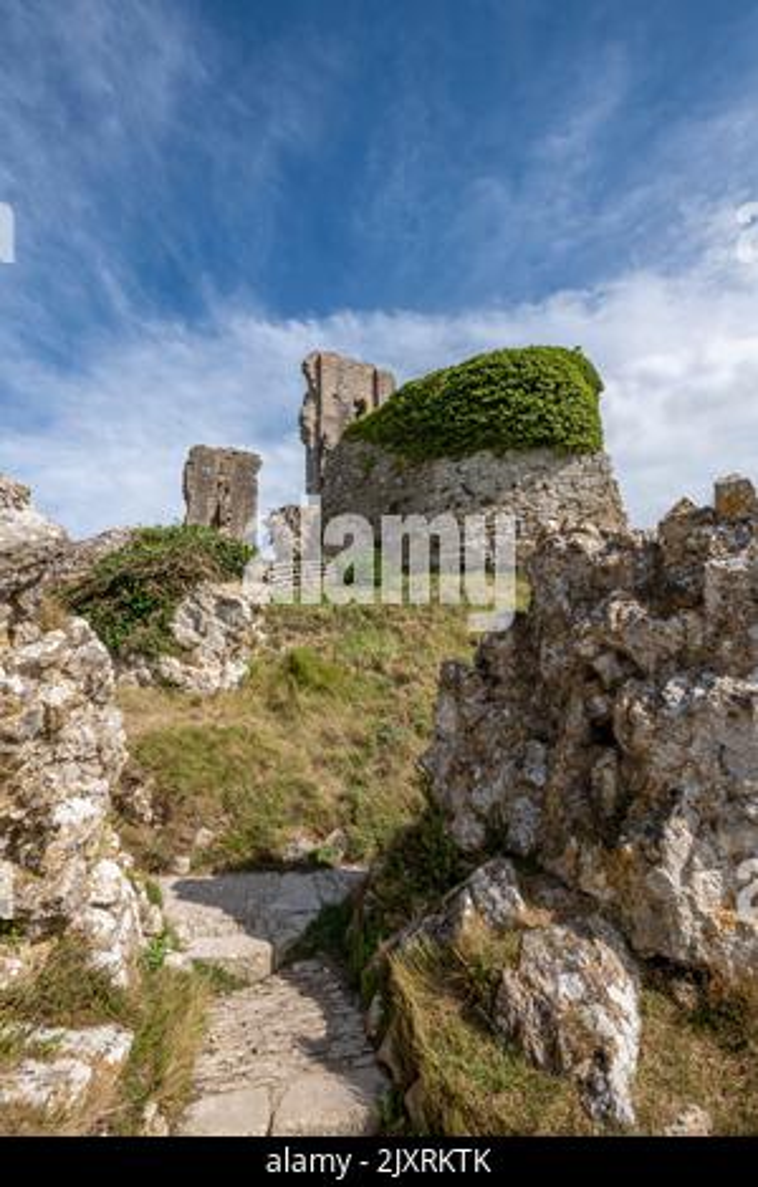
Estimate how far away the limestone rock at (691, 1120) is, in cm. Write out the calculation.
Endpoints: (664, 1128), (713, 1128)
True size ≈ 20.6 cm
Size in pixels = 713 - 664 = 49 px
Focal length ≈ 720 px
Distance from the camera = focal length * true size / size in pixels = 720 * 20.6 / 49 = 302.7 cm
